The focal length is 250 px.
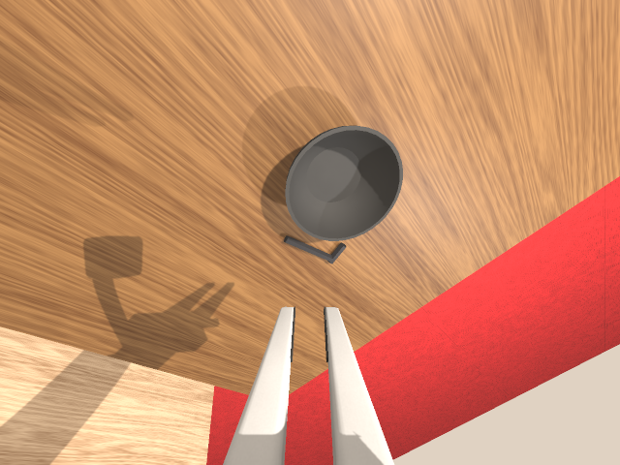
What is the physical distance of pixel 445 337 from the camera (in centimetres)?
195.2

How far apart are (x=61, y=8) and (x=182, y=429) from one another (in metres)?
0.67

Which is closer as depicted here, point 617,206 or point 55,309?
point 55,309

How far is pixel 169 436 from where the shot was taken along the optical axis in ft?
1.62

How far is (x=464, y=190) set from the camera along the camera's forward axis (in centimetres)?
28.7

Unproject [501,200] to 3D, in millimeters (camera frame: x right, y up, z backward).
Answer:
(237, 40, -307)

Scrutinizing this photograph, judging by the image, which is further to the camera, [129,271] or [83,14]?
[129,271]

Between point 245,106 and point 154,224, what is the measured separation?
0.14 metres

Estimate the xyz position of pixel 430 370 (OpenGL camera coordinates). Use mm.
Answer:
(1086, -1243, -2234)

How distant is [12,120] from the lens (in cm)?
17.0

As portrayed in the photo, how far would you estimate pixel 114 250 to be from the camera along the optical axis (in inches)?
9.34

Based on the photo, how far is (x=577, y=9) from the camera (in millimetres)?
207

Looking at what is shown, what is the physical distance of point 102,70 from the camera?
0.17 metres

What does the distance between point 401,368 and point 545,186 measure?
220.0cm

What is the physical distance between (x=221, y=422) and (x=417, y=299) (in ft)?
7.42

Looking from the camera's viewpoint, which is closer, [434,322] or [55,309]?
[55,309]

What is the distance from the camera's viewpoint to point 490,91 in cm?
23.0
